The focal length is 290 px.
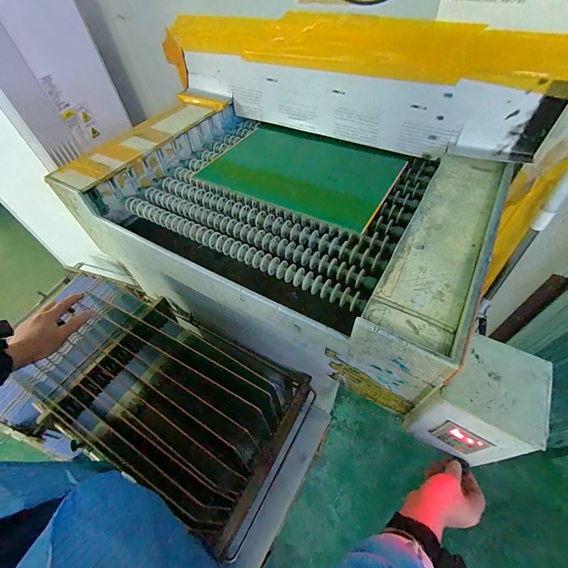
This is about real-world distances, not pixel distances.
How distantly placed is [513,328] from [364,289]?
0.685 meters

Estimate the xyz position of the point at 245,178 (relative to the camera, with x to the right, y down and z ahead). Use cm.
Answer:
(-13.4, -36.5, 99.3)

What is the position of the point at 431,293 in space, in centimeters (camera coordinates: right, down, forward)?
(23.1, 1.4, 45.3)

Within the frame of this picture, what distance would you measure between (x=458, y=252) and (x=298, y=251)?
29.8 cm

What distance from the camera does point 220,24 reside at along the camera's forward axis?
84.0 cm

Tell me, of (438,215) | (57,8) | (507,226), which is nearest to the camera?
(438,215)

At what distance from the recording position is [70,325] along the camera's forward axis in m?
0.568

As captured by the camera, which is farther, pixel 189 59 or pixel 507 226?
pixel 189 59

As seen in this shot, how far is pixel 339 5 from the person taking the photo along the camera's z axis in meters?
0.651

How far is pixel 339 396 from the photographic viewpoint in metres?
1.420

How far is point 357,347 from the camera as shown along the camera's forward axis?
472 mm

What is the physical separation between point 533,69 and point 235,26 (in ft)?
2.448

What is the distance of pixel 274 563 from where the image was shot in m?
1.124

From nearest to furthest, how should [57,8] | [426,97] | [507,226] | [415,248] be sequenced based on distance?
[415,248] < [426,97] < [507,226] < [57,8]

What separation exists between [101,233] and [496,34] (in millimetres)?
998

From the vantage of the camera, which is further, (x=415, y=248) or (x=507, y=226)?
(x=507, y=226)

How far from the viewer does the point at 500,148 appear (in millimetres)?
655

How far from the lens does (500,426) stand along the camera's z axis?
0.369m

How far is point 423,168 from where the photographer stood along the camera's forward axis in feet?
2.531

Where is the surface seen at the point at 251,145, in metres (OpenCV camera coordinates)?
(-0.109, -0.466, 0.972)

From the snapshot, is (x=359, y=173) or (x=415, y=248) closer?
(x=415, y=248)

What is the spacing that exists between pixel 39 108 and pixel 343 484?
1.737 metres

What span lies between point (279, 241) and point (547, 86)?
59.9cm
